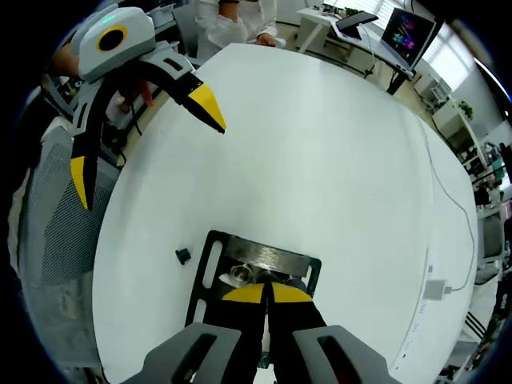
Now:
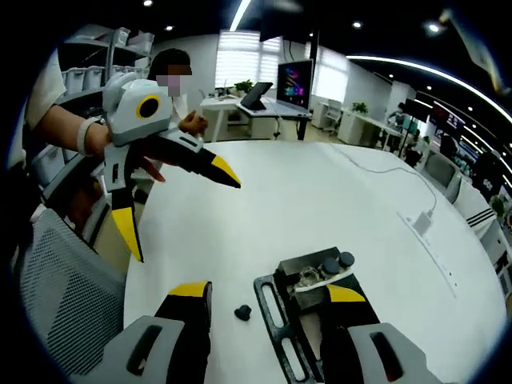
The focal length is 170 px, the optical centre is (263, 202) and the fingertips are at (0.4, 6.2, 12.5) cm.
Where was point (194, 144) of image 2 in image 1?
[179, 67]
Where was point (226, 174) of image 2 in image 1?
[206, 112]
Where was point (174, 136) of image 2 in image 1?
[157, 58]
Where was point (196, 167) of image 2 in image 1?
[176, 96]
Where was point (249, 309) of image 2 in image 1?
[187, 256]
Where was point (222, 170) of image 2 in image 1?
[201, 106]
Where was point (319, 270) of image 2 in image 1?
[251, 272]
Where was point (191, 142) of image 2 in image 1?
[176, 65]
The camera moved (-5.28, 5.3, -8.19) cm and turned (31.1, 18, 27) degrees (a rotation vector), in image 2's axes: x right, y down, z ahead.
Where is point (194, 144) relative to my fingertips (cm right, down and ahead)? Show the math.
In image 1: (179, 67)
Lens distortion: too large to triangulate
Depth ≈ 19.6 cm
Right of the camera ≈ -8.7 cm
Down from the camera ≈ -7.5 cm
From the fingertips = (right, down, depth) - fingertips = (-8.7, -7.5, 19.6) - (0.4, 6.2, 12.5) = (-9.1, -13.7, 7.1) cm
Between the fingers? no
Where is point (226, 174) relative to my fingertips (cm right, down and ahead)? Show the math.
In image 1: (206, 112)
Lens distortion: large, but it mostly cancels out here
Corrected for the turn = (206, 112) rotated by (-31.1, -18, -27) degrees = (128, 254)
Parallax in x = 128 - 226 = -98 px
Pixels from centre = 128 - 263 = -135 px
Depth = (focal length · move right - pixels from centre · move ahead) / parallax = (170 · (-5.28) - (-135) · (-8.19)) / (-98) = (-897.6 - 1105.65) / (-98) = -2003.25 / (-98) = 20.4 cm
Right of the camera ≈ -4.6 cm
Down from the camera ≈ -3.6 cm
From the fingertips = (right, down, depth) - fingertips = (-4.6, -3.6, 20.4) - (0.4, 6.2, 12.5) = (-5.0, -9.8, 7.9) cm
Between the fingers? no
